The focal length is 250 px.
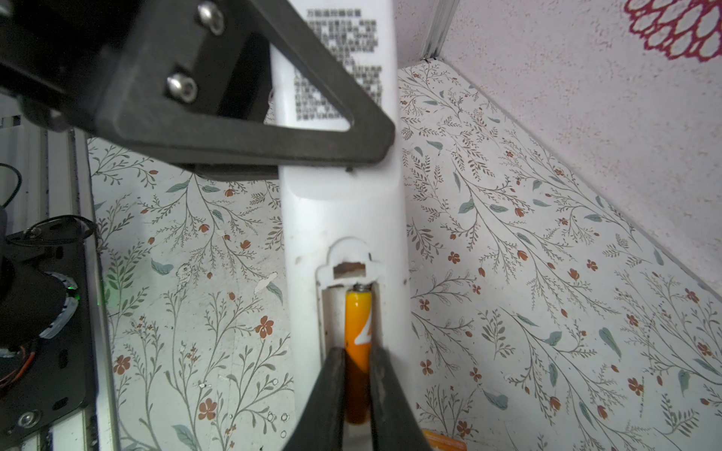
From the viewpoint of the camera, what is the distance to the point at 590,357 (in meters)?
0.30

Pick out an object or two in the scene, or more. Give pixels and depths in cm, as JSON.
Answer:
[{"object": "held battery", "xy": [357, 316], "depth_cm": 8.6}, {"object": "spring", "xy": [361, 288], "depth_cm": 8.9}, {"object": "remote control", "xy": [339, 211], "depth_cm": 8.9}]

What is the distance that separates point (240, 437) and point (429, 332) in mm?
207

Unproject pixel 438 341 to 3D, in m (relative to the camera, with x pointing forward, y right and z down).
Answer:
(0.287, 0.092, 0.131)

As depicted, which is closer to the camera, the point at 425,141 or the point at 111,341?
the point at 111,341

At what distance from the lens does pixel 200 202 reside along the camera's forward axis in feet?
1.10

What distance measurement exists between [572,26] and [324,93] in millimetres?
584

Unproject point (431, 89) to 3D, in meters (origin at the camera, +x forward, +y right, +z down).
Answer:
(0.549, 0.160, -0.264)

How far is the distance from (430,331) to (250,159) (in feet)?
0.91

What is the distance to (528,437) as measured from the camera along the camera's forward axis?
9.94 inches

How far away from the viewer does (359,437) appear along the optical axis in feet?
0.30

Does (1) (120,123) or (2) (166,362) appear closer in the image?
(1) (120,123)

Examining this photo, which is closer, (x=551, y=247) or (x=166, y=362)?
(x=166, y=362)

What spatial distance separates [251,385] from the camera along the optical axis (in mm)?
243

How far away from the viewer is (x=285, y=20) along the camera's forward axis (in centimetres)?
8.1

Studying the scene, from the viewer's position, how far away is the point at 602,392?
0.928 feet

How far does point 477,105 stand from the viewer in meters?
0.54

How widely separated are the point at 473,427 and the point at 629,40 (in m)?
0.56
